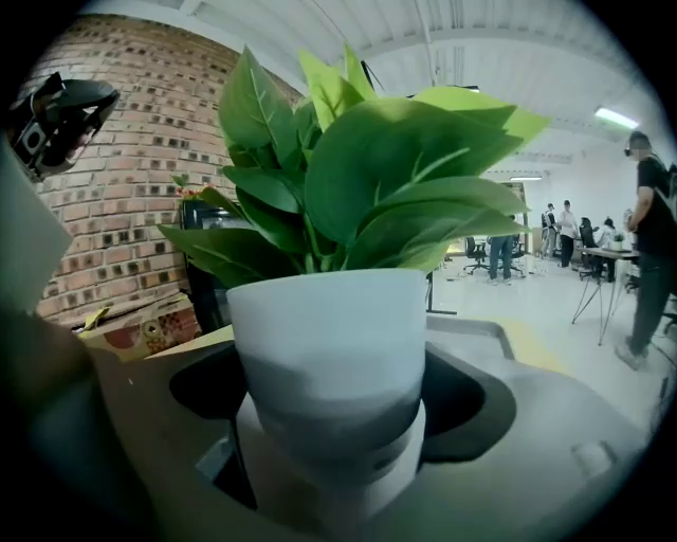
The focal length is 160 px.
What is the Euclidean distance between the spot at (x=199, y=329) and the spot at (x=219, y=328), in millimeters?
Somewhere around 51 mm.
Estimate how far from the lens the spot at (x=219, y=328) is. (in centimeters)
Maybe 33.2 cm.
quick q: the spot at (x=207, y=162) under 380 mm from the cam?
no
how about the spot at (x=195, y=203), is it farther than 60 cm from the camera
no
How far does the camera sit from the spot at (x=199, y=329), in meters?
0.290 m from the camera.
